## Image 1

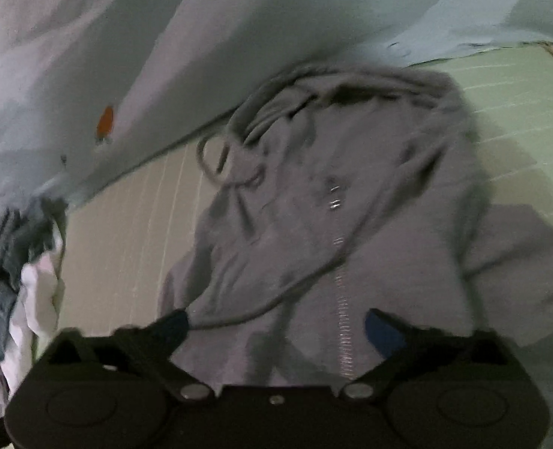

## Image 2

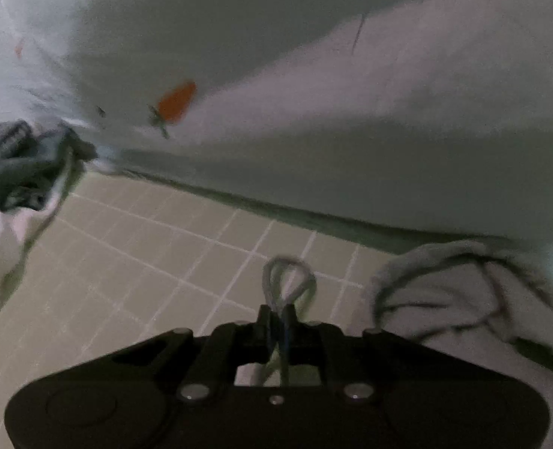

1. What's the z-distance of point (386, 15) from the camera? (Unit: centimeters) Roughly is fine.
10
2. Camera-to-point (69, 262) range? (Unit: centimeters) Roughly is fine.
23
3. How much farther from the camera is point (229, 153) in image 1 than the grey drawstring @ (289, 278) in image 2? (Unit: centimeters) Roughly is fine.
13
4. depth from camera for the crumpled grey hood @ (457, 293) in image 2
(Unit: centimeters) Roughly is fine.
15
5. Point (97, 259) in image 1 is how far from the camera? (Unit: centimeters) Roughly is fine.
33
